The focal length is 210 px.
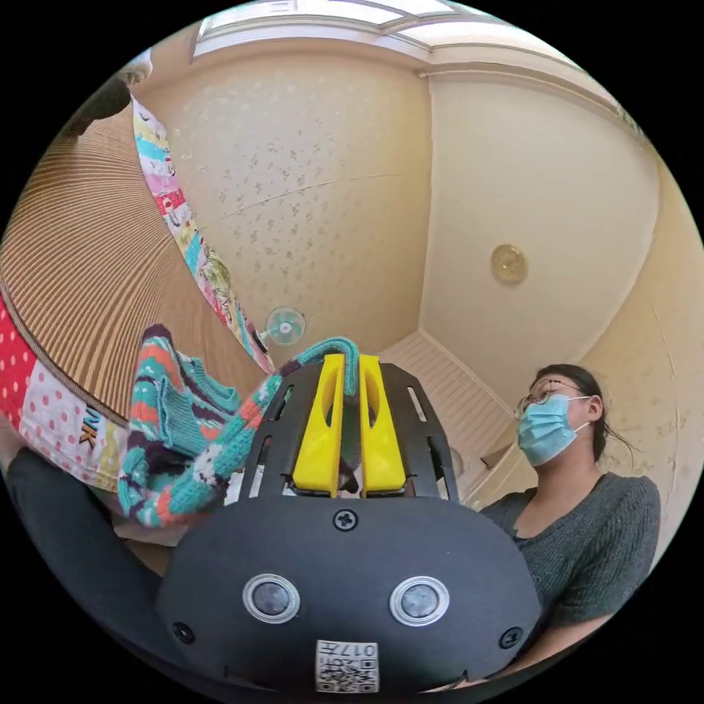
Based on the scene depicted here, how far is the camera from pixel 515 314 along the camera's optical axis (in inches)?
92.50

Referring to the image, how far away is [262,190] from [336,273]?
1.288m

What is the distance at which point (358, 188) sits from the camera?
1796 millimetres

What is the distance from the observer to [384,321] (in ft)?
11.465

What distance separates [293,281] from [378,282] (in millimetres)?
1250

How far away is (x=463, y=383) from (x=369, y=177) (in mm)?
3602

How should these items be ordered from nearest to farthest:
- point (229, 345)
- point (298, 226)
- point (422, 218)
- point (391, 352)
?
point (229, 345) → point (298, 226) → point (422, 218) → point (391, 352)

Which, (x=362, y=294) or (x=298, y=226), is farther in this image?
(x=362, y=294)

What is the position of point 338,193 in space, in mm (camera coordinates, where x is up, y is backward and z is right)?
(1751, -1751, -176)

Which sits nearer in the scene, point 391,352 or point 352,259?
point 352,259

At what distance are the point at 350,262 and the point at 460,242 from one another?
5.250 feet

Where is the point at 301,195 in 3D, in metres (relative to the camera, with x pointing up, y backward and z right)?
(1.603, -1.596, -0.527)

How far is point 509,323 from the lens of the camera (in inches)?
98.05

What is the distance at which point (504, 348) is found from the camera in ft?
9.090

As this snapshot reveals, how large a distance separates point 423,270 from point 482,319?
1248 millimetres

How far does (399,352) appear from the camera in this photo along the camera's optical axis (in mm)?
4040

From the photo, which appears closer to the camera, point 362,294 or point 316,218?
point 316,218

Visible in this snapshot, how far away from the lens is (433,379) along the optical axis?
3.691 meters

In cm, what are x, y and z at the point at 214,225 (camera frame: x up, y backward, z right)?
(121.0, -136.2, -126.2)

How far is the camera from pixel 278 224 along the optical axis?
1690 millimetres

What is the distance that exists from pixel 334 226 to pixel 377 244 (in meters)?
0.663

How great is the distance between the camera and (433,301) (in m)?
3.481

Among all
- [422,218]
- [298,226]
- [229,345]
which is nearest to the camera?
[229,345]
